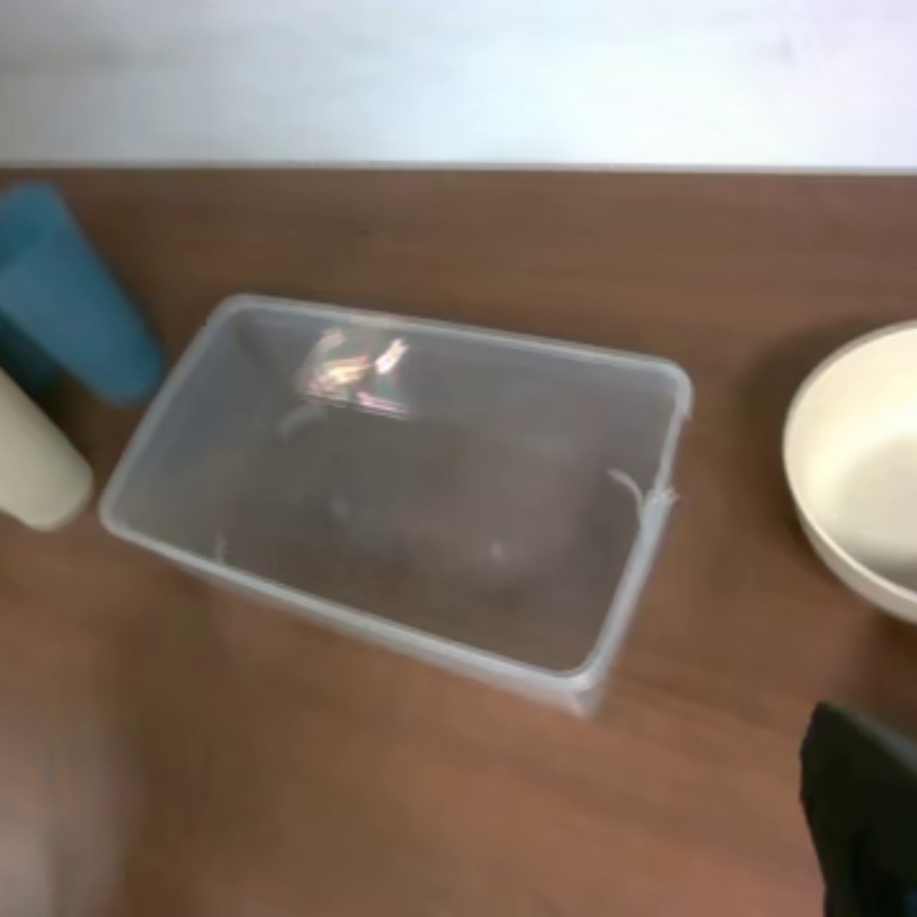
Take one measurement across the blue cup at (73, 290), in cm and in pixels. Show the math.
Real size ≈ 7.6 cm
Opposite edges: (29, 335), (101, 263)
Apparent size = √((101 - 29)² + (335 - 263)²) = 102 px
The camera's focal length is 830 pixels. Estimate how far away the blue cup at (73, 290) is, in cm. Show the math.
Depth = focal length · real size / apparent size = 830 · 7.6 / 102 = 61.8 cm
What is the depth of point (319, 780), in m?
0.48
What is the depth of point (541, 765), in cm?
44.8
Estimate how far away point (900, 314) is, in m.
0.52
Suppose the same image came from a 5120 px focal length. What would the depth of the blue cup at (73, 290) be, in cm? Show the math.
Depth = focal length · real size / apparent size = 5120 · 7.6 / 102 = 381.5 cm
